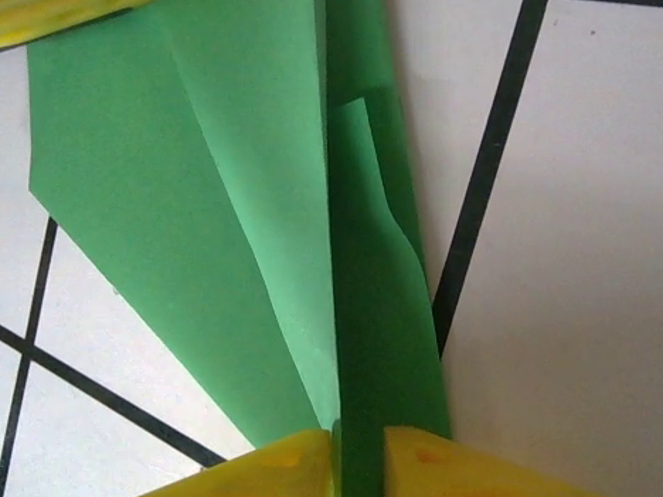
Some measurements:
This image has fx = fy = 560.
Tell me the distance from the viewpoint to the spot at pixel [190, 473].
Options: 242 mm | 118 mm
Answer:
118 mm
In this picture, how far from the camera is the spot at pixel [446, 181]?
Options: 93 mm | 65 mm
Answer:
93 mm
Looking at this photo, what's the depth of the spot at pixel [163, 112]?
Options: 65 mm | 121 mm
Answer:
121 mm
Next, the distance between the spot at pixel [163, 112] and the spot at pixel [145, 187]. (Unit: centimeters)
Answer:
1.7 cm
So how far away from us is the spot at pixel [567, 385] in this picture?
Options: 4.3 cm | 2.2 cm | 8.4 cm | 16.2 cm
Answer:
8.4 cm
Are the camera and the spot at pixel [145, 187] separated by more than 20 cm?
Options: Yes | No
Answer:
No
